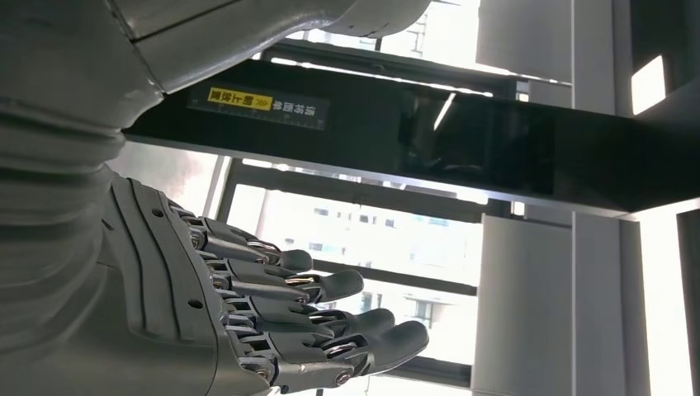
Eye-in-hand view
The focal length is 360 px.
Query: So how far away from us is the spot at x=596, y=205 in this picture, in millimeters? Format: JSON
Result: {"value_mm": 526}
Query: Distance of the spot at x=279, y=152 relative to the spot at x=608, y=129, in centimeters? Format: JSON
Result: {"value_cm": 50.7}
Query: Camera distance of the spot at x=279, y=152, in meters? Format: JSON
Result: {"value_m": 0.503}
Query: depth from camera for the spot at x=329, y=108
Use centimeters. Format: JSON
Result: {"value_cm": 52.0}
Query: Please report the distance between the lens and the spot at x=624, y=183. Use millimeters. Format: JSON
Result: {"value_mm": 534}
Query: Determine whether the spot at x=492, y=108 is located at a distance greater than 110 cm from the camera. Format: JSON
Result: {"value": false}
